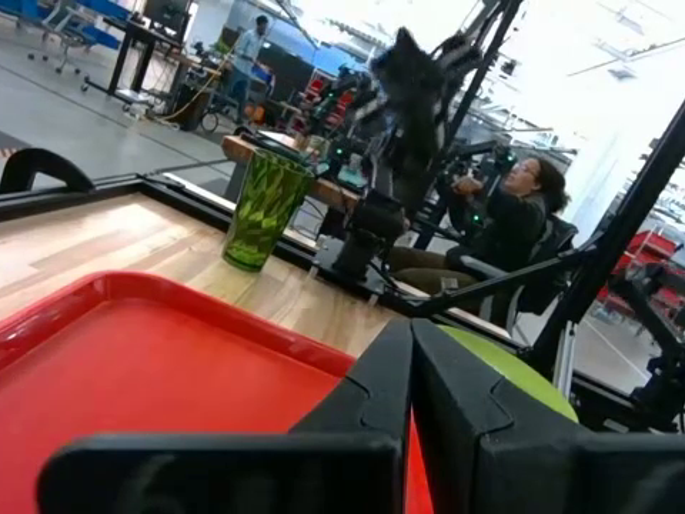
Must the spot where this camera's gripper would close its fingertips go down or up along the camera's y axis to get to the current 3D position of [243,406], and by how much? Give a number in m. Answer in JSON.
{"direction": "down", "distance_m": 0.105}

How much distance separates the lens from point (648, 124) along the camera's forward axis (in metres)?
4.640

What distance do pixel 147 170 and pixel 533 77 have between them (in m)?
4.171

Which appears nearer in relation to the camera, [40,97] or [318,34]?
[40,97]

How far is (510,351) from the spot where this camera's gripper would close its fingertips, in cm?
77.2

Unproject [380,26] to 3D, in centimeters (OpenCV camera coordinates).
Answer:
(43.8, -263.0, 525.4)

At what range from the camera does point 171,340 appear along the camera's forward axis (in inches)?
17.04

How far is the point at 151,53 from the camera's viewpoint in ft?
17.555

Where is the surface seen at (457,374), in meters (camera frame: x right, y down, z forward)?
(0.019, 0.019, 0.075)

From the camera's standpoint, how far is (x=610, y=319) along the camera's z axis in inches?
200.76

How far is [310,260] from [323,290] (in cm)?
7.5

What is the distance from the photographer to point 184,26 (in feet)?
17.650

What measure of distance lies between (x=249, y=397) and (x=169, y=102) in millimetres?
5774

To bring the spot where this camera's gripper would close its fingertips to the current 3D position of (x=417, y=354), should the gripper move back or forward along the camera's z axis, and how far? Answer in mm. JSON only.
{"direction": "back", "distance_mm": 23}

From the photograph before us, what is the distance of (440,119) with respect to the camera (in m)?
0.627

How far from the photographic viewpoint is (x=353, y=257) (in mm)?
768

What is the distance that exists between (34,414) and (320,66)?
5.672 meters

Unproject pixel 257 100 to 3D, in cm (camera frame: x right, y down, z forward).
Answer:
(-100.3, -186.3, 558.8)

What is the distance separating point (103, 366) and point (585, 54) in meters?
5.799

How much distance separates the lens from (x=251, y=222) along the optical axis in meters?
0.639

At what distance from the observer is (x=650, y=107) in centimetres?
463.1

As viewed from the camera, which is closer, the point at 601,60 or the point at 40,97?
the point at 40,97

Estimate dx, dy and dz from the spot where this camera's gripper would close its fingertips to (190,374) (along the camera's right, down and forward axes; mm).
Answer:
(-146, 80, 291)

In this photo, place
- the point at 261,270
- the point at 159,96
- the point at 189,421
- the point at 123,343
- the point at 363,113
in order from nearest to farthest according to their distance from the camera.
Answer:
the point at 189,421
the point at 123,343
the point at 363,113
the point at 261,270
the point at 159,96

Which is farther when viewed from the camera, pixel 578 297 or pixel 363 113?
pixel 578 297

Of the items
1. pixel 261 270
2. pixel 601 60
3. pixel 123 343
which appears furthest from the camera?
pixel 601 60

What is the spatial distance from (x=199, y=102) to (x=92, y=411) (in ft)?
18.812
